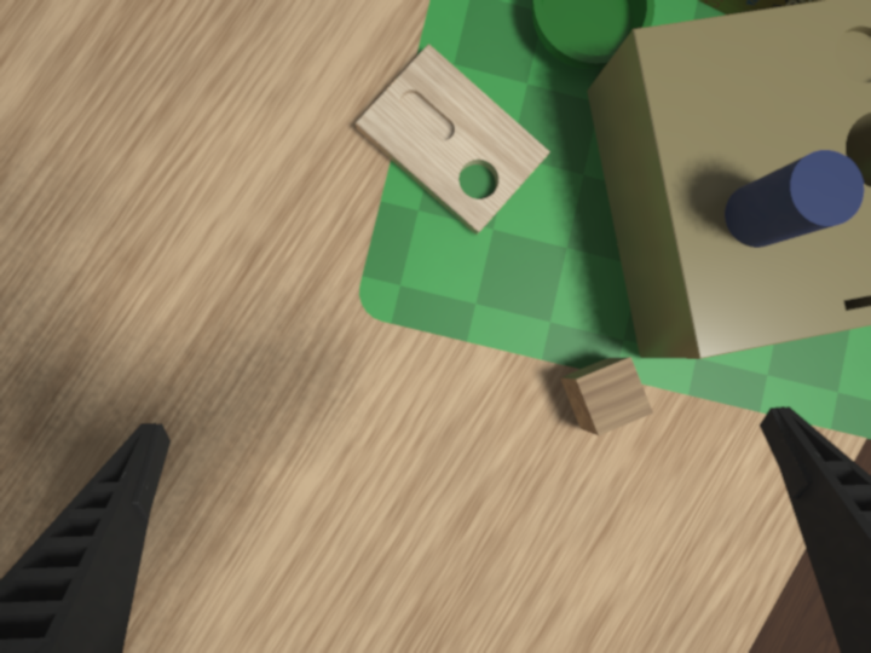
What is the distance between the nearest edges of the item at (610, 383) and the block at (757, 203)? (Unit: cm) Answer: 1.6
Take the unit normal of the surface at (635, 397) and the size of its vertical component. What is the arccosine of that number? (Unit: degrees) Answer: 0
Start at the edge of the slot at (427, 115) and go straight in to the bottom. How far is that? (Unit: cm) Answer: 0.5
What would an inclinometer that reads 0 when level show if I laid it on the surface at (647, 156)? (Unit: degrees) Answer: 90
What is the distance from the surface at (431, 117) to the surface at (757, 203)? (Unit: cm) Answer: 17.2
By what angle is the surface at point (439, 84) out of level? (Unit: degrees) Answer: 0
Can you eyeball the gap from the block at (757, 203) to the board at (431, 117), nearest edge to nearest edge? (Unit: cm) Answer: 3.1
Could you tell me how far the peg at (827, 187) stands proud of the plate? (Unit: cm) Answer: 4.8
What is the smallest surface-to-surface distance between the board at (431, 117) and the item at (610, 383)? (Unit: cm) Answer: 9.0
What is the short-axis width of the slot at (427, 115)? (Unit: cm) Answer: 1.3
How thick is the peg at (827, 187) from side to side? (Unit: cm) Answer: 3.0
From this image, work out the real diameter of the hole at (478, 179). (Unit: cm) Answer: 2.2
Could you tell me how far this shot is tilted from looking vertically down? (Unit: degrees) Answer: 5
